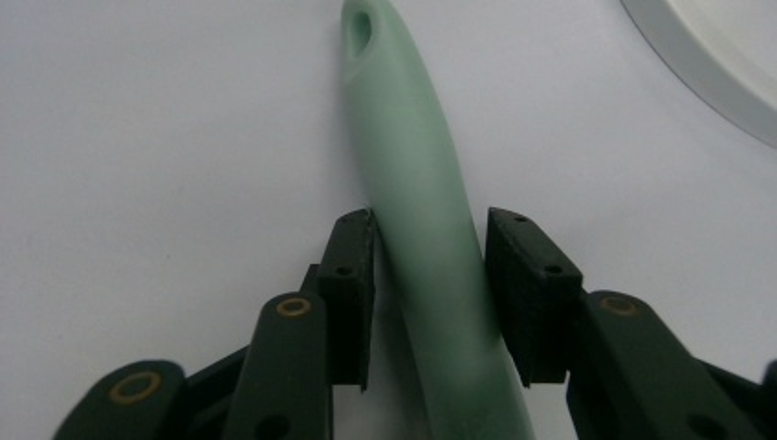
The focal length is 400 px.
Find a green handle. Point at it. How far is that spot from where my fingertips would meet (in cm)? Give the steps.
Where the fingertips would meet: at (422, 246), depth: about 11.4 cm
Green handle: at (404, 142), depth: about 8.6 cm
Ahead = object depth - fingertip depth = 8.6 - 11.4 = -2.8 cm
Right of the fingertips: about -0.6 cm
Down from the fingertips: about -2.4 cm
Straight-line distance = sqrt(ahead^2 + right^2 + down^2) = sqrt((-2.8)^2 + (-0.6)^2 + (-2.4)^2) = 3.7 cm
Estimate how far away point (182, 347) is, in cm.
10.0
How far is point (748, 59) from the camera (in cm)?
12.3
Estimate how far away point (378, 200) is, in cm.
9.0
